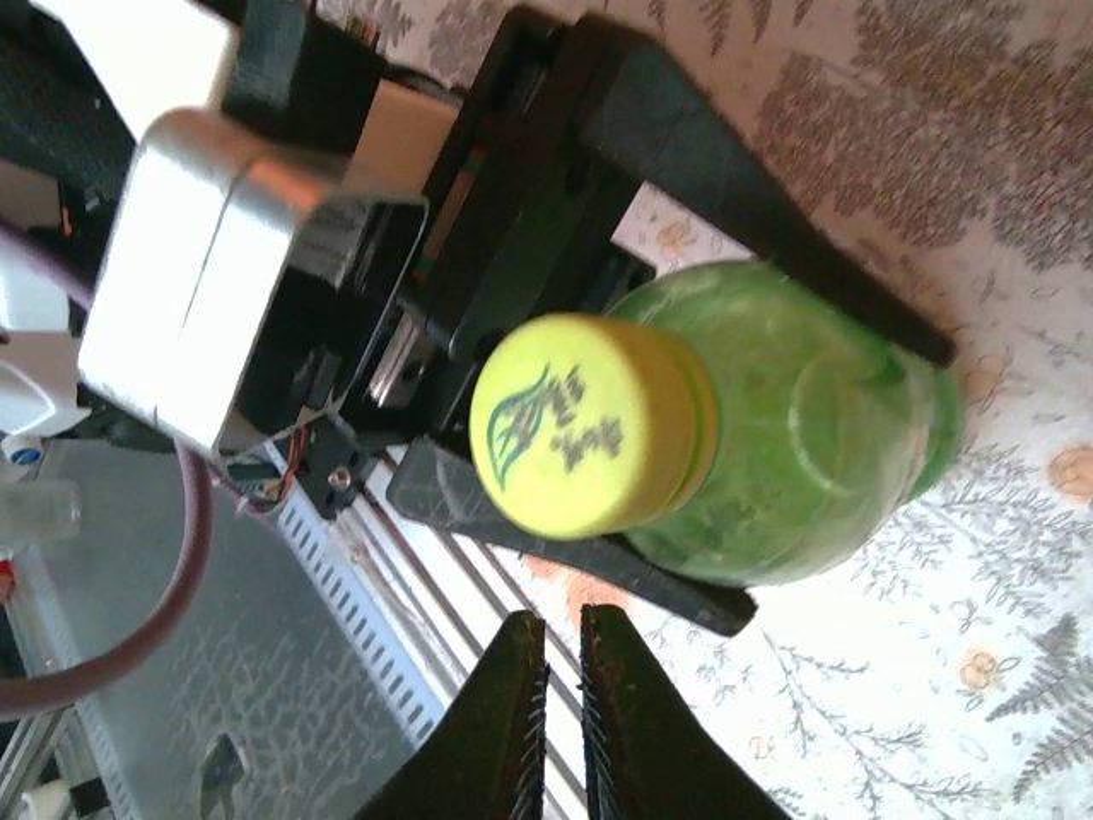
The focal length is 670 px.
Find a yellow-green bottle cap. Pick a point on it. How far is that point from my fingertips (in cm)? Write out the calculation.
Where the fingertips would meet: pixel (562, 639), depth ≈ 9.6 cm
Yellow-green bottle cap: pixel (593, 409), depth ≈ 8.1 cm
Ahead = object depth - fingertip depth = 8.1 - 9.6 = -1.5 cm
Right of the fingertips ≈ 0.3 cm
Down from the fingertips ≈ -3.3 cm
Distance = sqrt(ahead^2 + right^2 + down^2) = sqrt((-1.5)^2 + 0.3^2 + (-3.3)^2) = 3.6 cm
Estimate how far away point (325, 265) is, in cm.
9.3
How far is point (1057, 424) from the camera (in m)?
0.232
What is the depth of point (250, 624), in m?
0.494
